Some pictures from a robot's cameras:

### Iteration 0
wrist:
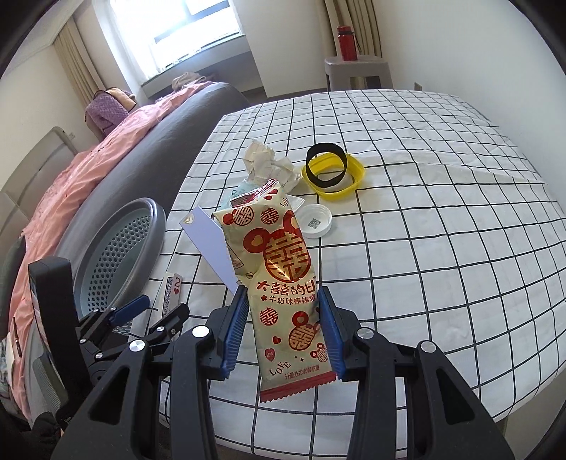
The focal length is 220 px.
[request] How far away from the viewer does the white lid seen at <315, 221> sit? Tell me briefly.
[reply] 23.5 cm, roughly.
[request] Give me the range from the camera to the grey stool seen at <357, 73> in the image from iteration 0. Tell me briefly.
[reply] It's 69.1 cm away.

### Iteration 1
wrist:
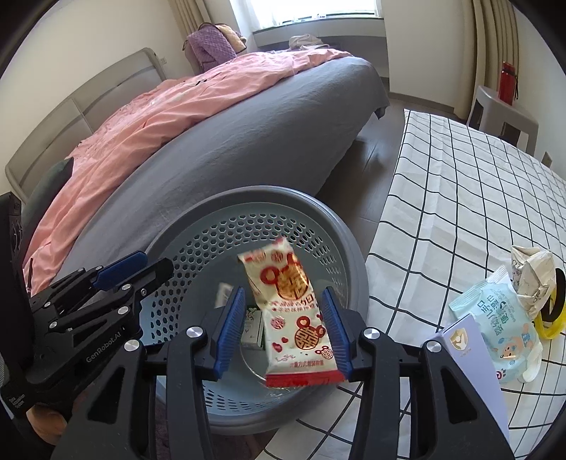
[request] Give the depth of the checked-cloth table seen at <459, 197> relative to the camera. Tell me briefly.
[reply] Its depth is about 20.4 cm.
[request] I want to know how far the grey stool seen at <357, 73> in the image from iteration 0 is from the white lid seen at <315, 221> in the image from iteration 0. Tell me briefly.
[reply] ~86.8 cm

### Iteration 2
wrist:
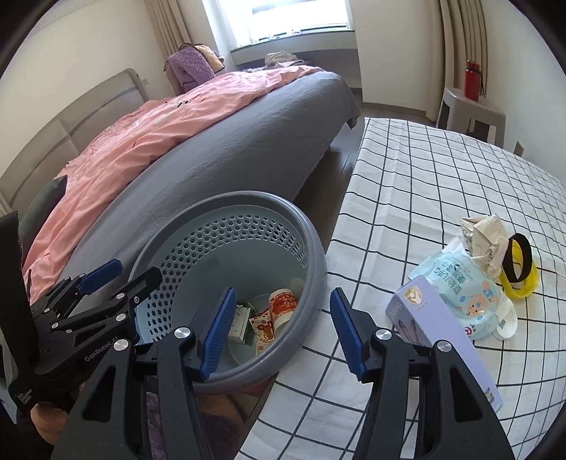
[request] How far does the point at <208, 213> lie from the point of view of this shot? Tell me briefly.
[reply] The camera is 32.0 cm from the point at <208, 213>.
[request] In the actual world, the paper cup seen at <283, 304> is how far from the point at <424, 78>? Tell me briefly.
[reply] roughly 189.3 cm
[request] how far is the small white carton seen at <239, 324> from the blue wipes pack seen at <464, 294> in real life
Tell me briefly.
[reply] approx 39.5 cm

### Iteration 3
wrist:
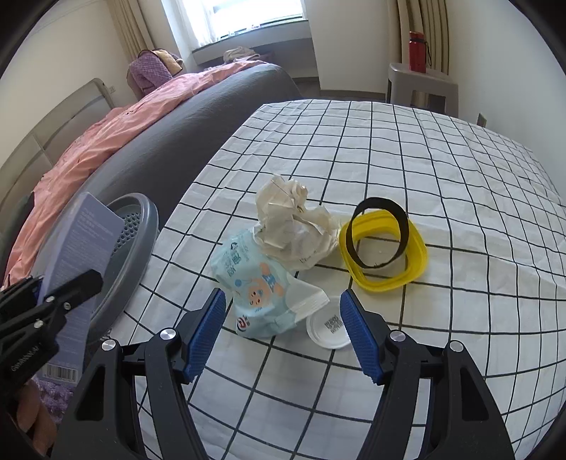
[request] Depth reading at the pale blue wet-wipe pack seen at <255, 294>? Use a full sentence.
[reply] The pale blue wet-wipe pack seen at <255, 294> sits about 15.7 cm away.
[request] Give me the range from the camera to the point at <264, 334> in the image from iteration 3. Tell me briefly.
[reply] It's about 14.5 cm away.
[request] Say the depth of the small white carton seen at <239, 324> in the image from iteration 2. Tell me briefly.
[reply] It's about 41.6 cm away.
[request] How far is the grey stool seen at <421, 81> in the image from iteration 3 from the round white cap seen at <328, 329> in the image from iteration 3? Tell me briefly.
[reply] About 87.5 cm, straight-line.
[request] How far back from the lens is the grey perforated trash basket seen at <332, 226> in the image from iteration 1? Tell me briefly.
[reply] Looks like 19.3 cm.
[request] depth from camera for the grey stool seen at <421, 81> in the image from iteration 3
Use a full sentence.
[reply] The camera is 51.8 cm from the grey stool seen at <421, 81> in the image from iteration 3.
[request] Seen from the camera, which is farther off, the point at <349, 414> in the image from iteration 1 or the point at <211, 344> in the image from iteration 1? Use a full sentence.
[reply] The farther one is the point at <349, 414> in the image from iteration 1.
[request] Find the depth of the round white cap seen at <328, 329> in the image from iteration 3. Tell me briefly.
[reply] The depth is 15.0 cm.
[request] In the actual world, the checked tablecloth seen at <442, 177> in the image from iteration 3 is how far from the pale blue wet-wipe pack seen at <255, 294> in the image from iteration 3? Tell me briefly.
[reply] Best guess: 26.4 cm.
